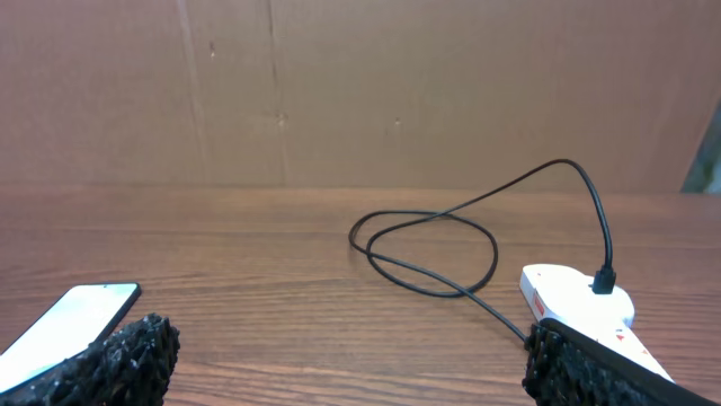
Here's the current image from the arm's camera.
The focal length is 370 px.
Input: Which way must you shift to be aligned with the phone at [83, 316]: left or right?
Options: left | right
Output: left
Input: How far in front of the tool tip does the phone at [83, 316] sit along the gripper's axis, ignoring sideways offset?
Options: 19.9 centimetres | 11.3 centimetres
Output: 19.9 centimetres
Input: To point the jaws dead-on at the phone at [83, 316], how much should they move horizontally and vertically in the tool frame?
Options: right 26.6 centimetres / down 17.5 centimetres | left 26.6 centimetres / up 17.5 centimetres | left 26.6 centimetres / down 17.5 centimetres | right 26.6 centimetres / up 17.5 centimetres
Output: left 26.6 centimetres / down 17.5 centimetres
